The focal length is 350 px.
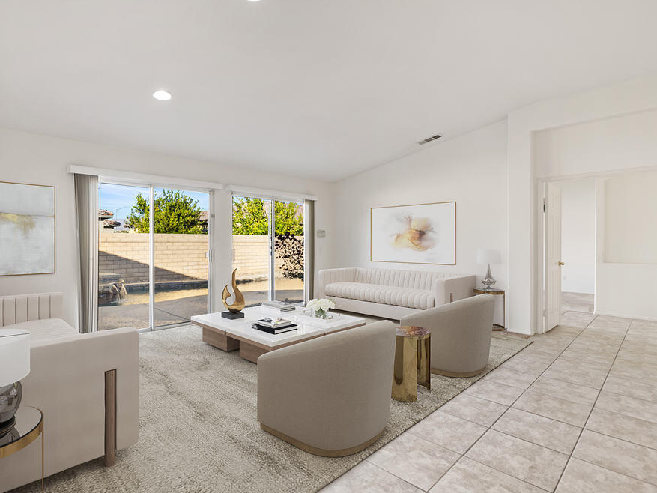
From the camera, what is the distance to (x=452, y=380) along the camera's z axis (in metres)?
3.35

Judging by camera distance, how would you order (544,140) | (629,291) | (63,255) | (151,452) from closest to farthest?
(151,452) < (63,255) < (544,140) < (629,291)

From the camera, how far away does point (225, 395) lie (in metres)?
2.87

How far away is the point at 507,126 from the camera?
5.35 meters

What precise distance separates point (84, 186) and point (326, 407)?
413cm

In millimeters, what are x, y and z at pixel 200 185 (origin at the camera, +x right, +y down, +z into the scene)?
(-1997, -946, 5371)

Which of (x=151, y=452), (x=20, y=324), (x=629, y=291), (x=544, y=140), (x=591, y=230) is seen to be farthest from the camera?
(x=591, y=230)

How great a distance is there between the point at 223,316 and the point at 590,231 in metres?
8.76

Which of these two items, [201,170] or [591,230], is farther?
[591,230]

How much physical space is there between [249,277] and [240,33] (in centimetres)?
434

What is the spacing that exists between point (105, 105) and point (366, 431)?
3.91 metres

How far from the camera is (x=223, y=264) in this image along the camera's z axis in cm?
576

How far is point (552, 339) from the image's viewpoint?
4.82m

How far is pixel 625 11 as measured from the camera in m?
3.11

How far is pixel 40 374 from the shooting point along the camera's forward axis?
1.66 meters

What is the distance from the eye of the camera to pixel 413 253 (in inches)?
259

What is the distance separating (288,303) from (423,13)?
358 cm

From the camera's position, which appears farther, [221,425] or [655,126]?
[655,126]

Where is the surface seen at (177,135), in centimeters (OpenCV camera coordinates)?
(-198, -144, 451)

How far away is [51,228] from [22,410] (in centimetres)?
325

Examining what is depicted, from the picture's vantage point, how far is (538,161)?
5156 millimetres

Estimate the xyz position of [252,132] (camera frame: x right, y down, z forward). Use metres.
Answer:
(-1.04, -1.54, 4.71)

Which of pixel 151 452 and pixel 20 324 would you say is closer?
pixel 151 452
